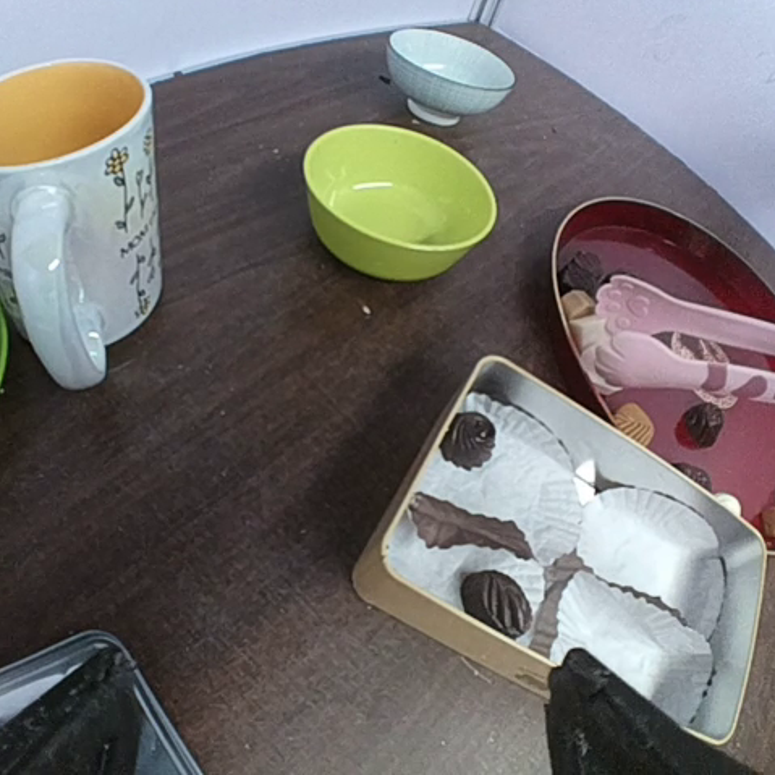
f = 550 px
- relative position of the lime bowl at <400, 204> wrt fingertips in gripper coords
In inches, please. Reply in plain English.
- 1.4 in to the right, 2.6 in up and 11.6 in forward, relative to the hand.
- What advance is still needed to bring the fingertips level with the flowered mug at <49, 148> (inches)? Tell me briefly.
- About 6.9 in, forward only.
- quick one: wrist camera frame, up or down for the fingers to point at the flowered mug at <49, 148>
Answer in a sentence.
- The answer is up.
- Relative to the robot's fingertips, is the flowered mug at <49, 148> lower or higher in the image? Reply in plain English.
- The flowered mug at <49, 148> is higher in the image.
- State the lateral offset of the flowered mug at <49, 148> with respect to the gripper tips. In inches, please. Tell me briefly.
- Maybe 5.4 in to the left.
